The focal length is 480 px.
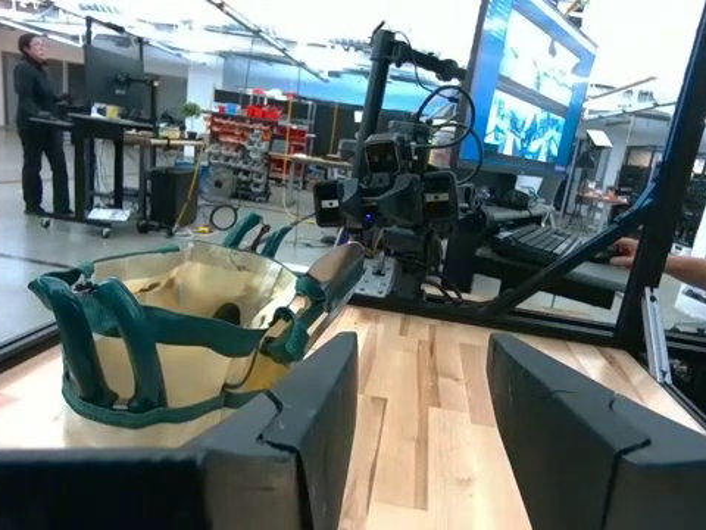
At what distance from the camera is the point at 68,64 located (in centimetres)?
449.2

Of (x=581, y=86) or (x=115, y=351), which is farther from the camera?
(x=581, y=86)

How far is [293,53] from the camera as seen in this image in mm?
4493

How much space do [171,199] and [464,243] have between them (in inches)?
129.21

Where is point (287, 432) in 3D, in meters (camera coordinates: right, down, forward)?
(-0.008, 0.022, 0.063)

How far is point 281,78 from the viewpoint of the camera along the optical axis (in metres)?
4.614

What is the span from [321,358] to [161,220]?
4143 millimetres

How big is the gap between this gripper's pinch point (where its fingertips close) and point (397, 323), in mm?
636

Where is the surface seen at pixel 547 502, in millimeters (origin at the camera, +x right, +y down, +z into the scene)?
(32, 39, 76)

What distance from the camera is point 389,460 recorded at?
0.414 metres

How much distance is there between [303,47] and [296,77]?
0.887ft

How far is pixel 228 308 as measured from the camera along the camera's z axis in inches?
15.97

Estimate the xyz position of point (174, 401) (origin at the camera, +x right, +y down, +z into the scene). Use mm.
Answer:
(-105, 80, 286)

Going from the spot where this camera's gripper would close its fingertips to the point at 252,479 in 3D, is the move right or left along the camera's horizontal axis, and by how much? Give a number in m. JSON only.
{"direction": "left", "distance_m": 0.026}

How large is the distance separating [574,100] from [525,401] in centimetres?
160.9

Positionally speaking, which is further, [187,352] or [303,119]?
[303,119]

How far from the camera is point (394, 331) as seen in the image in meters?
0.703

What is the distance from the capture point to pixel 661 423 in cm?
6.3

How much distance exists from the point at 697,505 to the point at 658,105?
15.995 ft

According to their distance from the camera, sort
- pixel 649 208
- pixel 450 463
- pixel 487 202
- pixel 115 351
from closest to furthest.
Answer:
pixel 115 351, pixel 450 463, pixel 649 208, pixel 487 202

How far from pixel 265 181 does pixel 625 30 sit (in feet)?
11.135

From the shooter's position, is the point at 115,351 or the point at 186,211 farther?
the point at 186,211

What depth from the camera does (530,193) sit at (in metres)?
1.383

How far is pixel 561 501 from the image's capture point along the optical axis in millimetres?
71

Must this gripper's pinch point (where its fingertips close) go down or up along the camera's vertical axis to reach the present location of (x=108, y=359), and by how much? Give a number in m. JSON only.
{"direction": "down", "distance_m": 0.032}

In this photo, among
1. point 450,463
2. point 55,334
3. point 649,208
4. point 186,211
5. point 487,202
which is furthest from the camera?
point 186,211

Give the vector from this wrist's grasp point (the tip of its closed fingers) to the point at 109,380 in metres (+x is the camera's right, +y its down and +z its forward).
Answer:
(-0.152, 0.044, 0.163)
